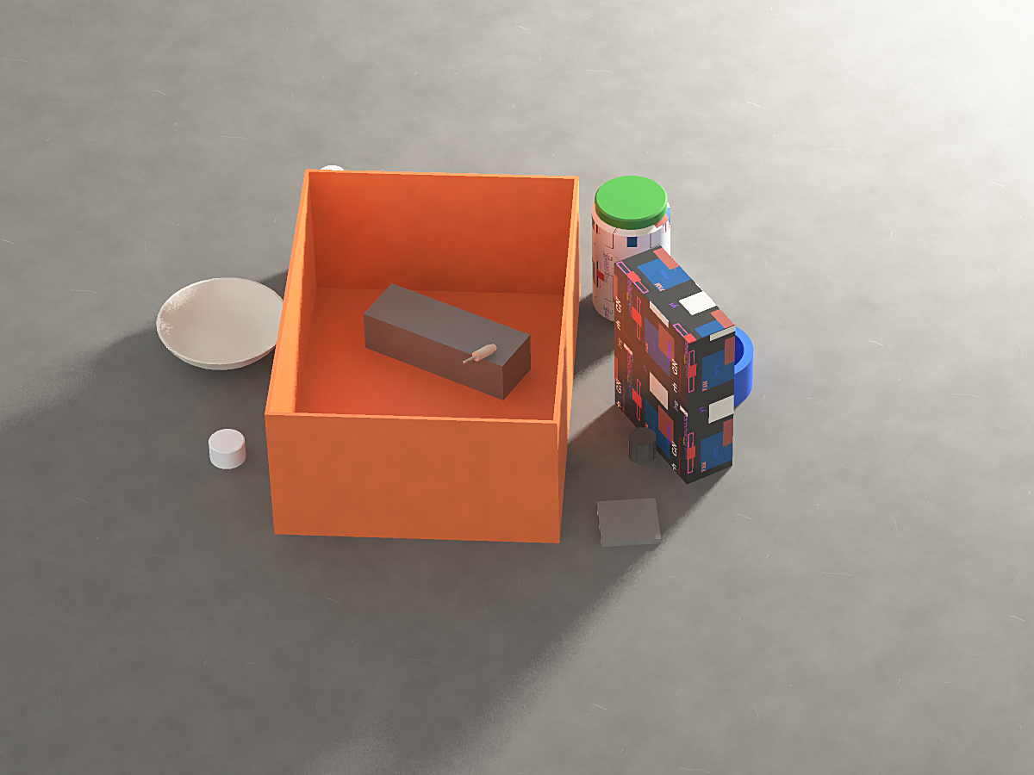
**Question:** Please tell me the depth of the plug located at (x=481, y=353) as seen from the camera.
**Answer:** ~4.44 m.

**Question:** Give me the depth of the cap located at (x=642, y=445).
**Answer:** ~4.38 m.

**Question:** Distance of the tile located at (x=628, y=522) from the lens?
**Answer:** ~4.32 m.

